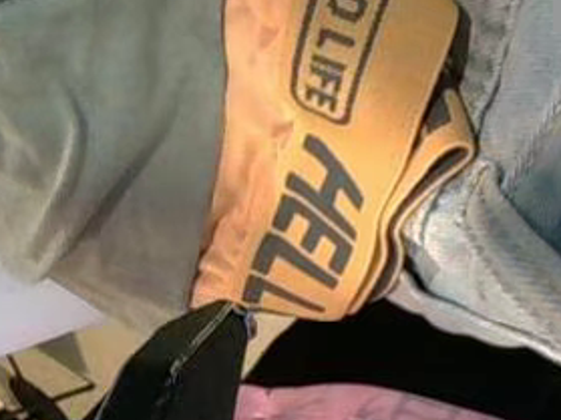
[request] How far is the spot at pixel column 89, row 1 beyond the spot at pixel column 553, row 276 as seen from the camera (mm)? Reply in plain English.
[reply] 35 mm, approximately.
[request] Of the two, the spot at pixel column 497, row 207 and the spot at pixel column 143, row 274, which is closest to the camera? Reply in plain English.
[reply] The spot at pixel column 497, row 207 is nearer the lens.
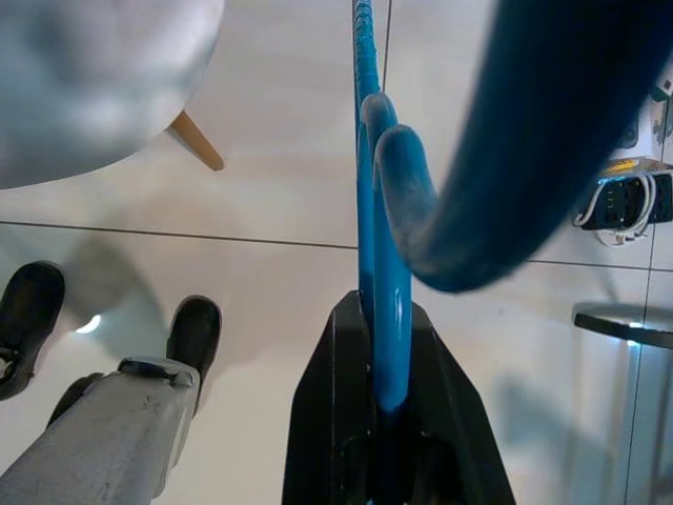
[request] How far is the spot at pixel column 243, row 224 beyond the spot at pixel column 174, row 96 as seen from the camera (mm)? Reply in plain English.
[reply] 366 mm, approximately.
[request] Of the two, the spot at pixel column 243, row 315 and the spot at pixel column 496, row 352, which is closest to the camera? Reply in plain English.
[reply] The spot at pixel column 243, row 315 is nearer the lens.
